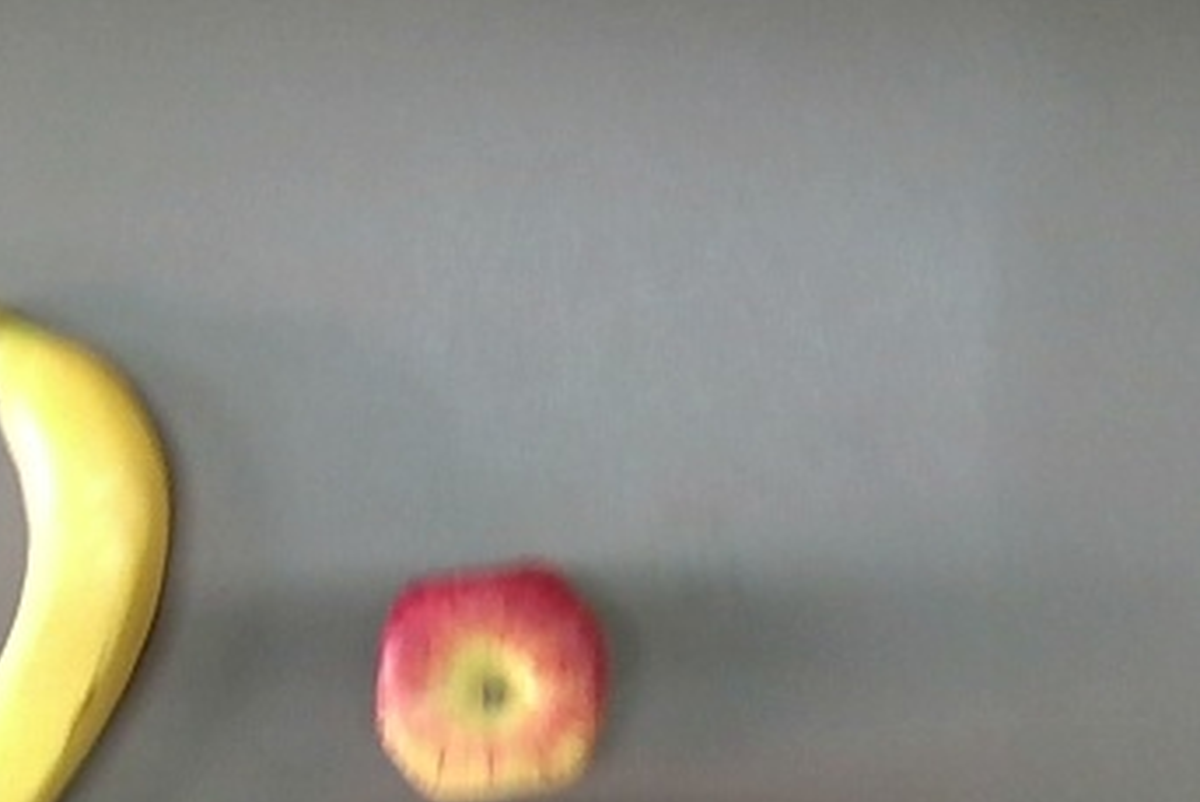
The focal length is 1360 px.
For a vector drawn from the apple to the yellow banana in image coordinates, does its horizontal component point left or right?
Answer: left
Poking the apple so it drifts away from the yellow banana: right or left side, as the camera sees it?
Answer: left
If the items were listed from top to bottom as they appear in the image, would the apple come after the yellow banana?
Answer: yes
